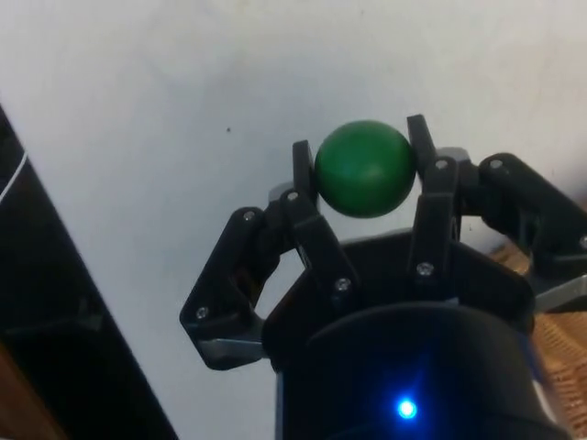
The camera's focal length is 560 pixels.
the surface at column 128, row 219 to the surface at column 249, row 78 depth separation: 4 inches.
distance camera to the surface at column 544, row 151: 15 inches.
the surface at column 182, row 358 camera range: 23 inches.
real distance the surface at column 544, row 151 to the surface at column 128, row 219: 13 inches.
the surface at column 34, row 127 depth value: 17 inches.
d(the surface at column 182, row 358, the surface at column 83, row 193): 8 inches.
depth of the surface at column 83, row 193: 18 inches.
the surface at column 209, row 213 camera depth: 18 inches.
